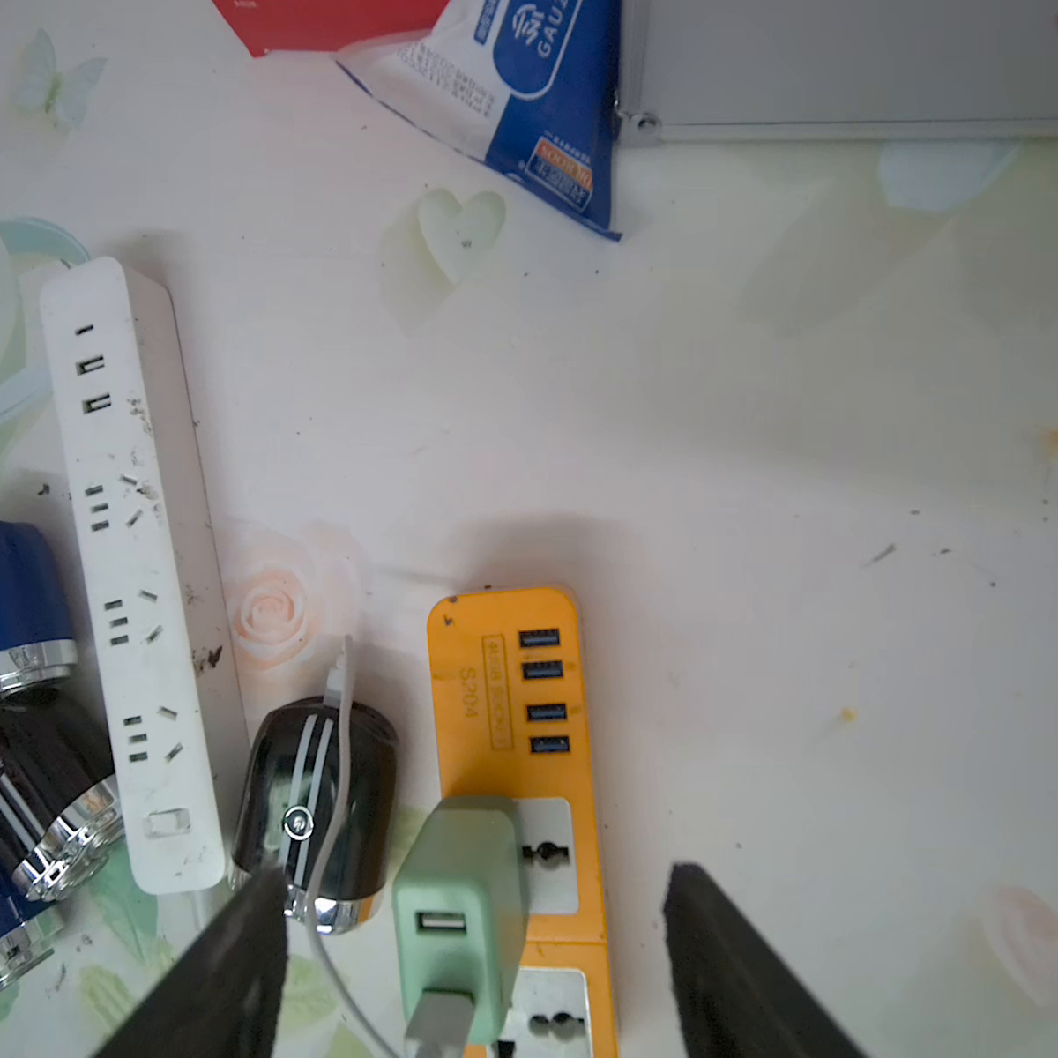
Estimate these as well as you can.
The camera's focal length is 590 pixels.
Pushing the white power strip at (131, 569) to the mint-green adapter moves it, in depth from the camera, closer
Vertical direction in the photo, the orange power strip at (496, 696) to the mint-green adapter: down.
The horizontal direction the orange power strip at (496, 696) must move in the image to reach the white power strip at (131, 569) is left.
